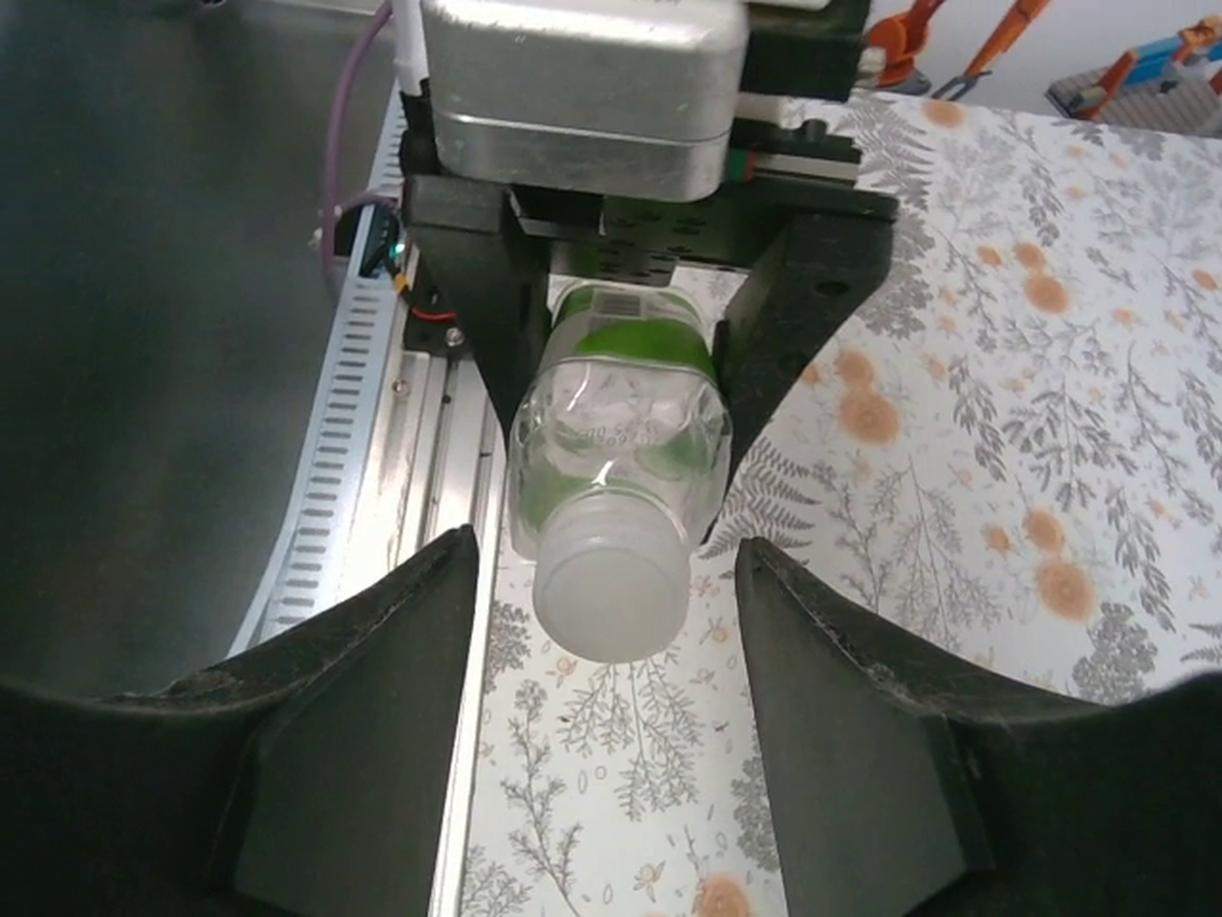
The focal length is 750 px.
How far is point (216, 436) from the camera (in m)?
0.476
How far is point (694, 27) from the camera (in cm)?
9.1
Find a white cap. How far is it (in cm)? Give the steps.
Position in the image: (613, 572)
Edge pixels: (605, 662), (618, 492)
Span in pixels = sqrt((618 - 605)^2 + (662 - 492)^2) = 170 px
True span ≈ 3.6 cm
Distance = focal length * true span / span in pixels = 750 * 3.6 / 170 = 15.9 cm
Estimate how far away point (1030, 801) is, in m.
0.051
